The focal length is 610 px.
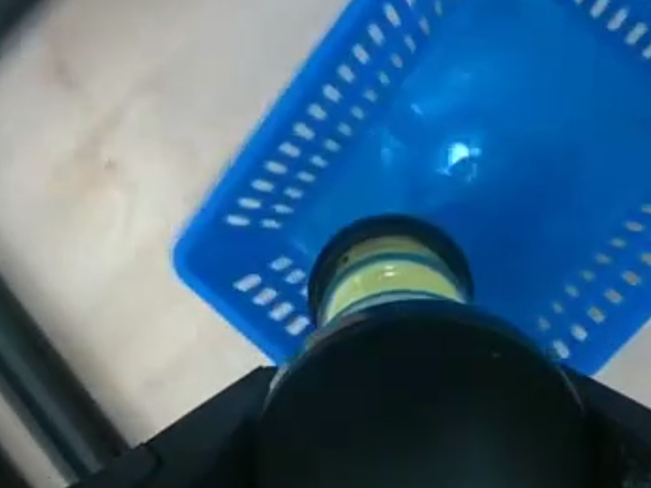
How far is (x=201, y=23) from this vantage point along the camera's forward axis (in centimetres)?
23.4

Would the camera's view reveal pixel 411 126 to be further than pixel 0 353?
No

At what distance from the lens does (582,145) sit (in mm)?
202

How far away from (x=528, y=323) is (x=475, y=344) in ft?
0.451

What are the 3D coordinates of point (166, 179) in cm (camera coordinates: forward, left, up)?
(24.3, 6.2, 2.5)

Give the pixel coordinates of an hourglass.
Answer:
[391,280]

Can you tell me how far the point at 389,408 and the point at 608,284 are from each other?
125mm

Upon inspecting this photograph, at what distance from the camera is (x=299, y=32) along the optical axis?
0.225m

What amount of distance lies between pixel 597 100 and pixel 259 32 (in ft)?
0.398

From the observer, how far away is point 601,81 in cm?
19.9

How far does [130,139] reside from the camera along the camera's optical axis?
24.5cm

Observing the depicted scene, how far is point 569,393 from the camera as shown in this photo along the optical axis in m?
0.077

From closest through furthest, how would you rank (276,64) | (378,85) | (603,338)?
(603,338)
(378,85)
(276,64)

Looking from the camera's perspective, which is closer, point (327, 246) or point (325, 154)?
point (327, 246)

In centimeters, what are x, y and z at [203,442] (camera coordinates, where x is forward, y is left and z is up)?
(7.3, 1.5, -2.4)

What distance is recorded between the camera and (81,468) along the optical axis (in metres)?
0.242

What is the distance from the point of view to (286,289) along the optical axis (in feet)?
0.684

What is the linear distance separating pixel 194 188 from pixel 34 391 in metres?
0.104
